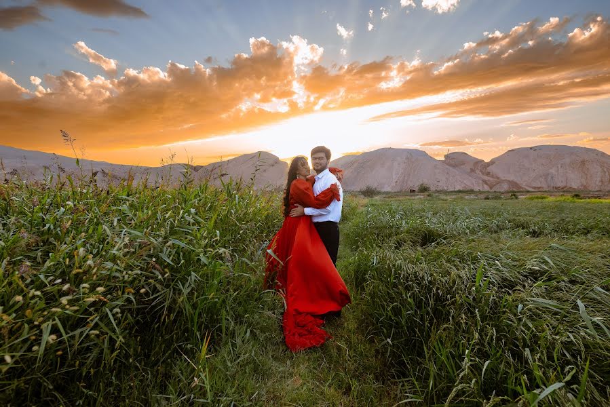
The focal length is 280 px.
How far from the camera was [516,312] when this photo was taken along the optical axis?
2.40 meters

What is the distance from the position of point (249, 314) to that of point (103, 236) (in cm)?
173

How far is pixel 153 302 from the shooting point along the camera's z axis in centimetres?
241

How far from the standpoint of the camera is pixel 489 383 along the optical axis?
2.05m

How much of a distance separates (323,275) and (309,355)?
103 cm

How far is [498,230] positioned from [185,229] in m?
9.10

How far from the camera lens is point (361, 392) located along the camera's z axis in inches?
103

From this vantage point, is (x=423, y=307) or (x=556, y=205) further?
(x=556, y=205)

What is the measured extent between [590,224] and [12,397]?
12067 mm

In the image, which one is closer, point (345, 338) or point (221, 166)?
point (345, 338)

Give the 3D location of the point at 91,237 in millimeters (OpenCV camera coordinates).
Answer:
(-2035, 327, 2654)

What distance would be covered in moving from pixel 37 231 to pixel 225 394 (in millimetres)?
2312

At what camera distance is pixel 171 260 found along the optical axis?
105 inches

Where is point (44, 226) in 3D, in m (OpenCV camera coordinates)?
(-2.63, 0.24, 2.81)

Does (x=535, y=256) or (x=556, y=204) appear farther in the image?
(x=556, y=204)

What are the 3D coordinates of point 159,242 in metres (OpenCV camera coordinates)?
(-1.38, 0.37, 2.64)

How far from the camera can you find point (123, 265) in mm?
2113

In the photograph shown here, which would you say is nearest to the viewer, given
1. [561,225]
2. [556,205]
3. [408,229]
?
[408,229]

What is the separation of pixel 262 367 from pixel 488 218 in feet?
32.7

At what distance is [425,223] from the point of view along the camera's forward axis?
729 centimetres

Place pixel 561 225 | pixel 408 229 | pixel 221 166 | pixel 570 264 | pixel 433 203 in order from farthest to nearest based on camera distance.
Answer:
1. pixel 433 203
2. pixel 561 225
3. pixel 408 229
4. pixel 221 166
5. pixel 570 264

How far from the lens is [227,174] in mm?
5641

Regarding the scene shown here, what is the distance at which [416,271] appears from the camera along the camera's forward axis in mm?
3416
